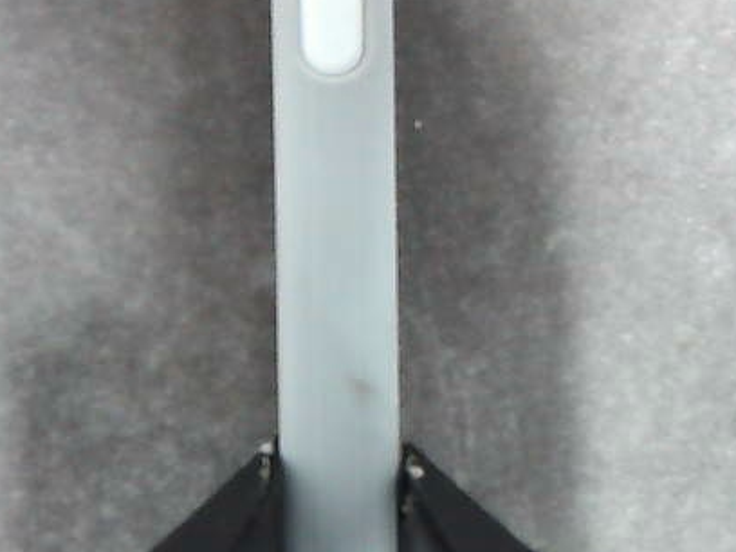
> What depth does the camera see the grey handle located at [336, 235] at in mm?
About 118 mm.
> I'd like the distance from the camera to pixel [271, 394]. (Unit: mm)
About 136 mm.
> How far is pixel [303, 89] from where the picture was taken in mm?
About 118 mm.
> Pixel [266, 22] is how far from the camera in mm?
About 145 mm.
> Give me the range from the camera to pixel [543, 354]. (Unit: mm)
About 145 mm.
